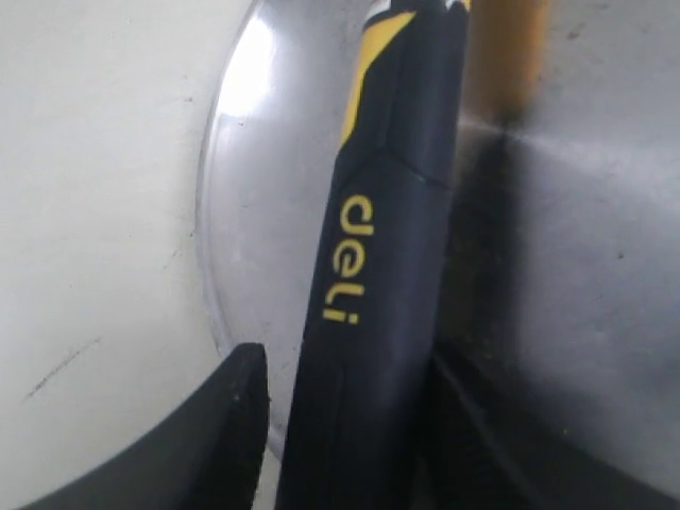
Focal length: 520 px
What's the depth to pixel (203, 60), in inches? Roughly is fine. Approximately 9 inches.
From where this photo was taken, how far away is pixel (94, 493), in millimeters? About 64 millimeters.
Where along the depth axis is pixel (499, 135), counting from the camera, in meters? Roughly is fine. Roughly 0.13 meters from the viewpoint.
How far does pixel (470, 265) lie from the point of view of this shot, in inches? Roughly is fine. 5 inches or so.
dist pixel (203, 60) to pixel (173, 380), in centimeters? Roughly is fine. Best guess: 13 centimeters.
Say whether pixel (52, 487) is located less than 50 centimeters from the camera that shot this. yes
